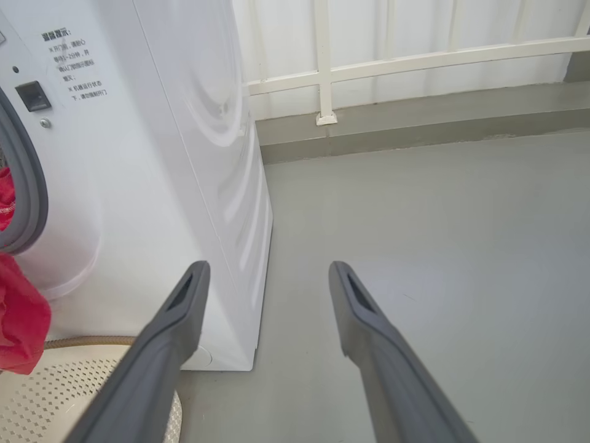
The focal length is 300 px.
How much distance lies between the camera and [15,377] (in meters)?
0.406

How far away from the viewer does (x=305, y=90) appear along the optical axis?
1.209 meters

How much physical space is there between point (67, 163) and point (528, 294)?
2.455ft

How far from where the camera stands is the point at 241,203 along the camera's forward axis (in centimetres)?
51.0

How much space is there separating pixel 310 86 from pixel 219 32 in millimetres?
719

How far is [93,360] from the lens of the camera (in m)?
0.442

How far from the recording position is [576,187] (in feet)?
2.698

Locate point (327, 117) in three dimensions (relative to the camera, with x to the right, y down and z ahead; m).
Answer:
(0.114, -0.383, 1.177)

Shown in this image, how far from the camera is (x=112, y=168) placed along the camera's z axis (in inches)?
9.98

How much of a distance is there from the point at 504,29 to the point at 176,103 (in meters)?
1.205

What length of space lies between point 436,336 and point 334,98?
1.002 metres

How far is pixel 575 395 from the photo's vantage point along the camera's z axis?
442 millimetres

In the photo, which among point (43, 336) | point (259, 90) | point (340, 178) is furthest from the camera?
point (259, 90)

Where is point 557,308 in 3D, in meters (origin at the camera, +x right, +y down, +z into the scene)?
(0.460, 0.154, 0.560)

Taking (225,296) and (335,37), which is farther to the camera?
(335,37)

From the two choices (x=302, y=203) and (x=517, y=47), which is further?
(x=517, y=47)

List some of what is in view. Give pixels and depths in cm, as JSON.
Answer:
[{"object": "white railing", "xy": [420, 58], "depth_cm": 110.6}, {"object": "washing machine", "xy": [161, 184], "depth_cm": 26.3}, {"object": "basket", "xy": [51, 394], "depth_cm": 45.2}]

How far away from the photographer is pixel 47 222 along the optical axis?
0.317 m
